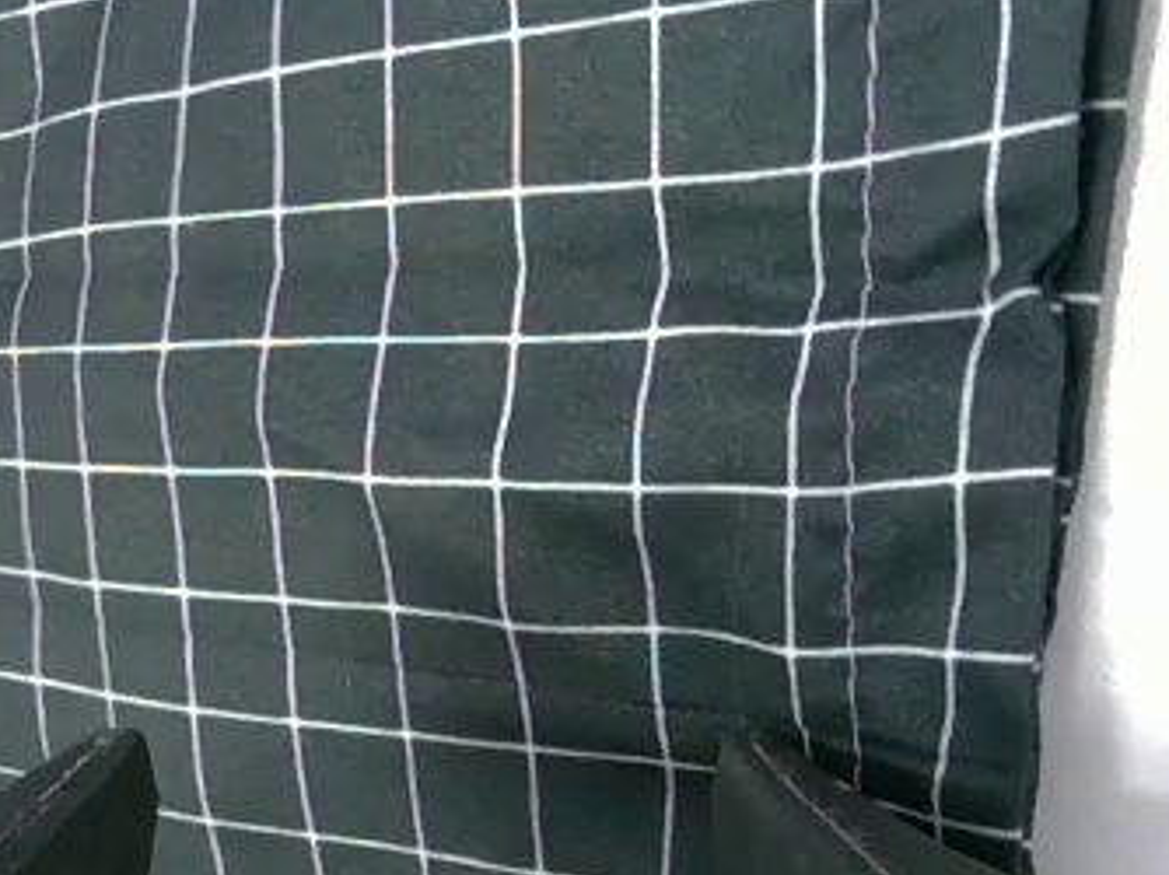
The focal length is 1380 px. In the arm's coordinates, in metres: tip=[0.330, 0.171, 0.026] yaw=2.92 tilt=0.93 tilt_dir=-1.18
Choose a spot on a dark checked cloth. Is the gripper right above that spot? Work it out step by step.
Dark checked cloth: at (365, 267)
Where the gripper would land: (531, 724)
Offset right in the picture ~ -0.024 m
Offset up in the picture ~ 0.055 m
Picture right, in the arm's axes = (cos(yaw), sin(yaw)) = (cos(2.92), sin(2.92)) = (-0.976, 0.220)
Picture up, in the arm's axes = (-sin(yaw), cos(yaw)) = (-0.220, -0.976)
Move = offset right * picture right + offset up * picture up = -0.024 * (-0.976, 0.220) + 0.055 * (-0.220, -0.976) = (0.011, -0.059) m
Goal = tip + move = (0.330, 0.171) + (0.011, -0.059) = (0.341, 0.112) m
Distance to move = sqrt(0.011**2 + (-0.059)**2) = 0.060 m
Lined up (within 0.02 m)? 0.060 >= 0.02, so no
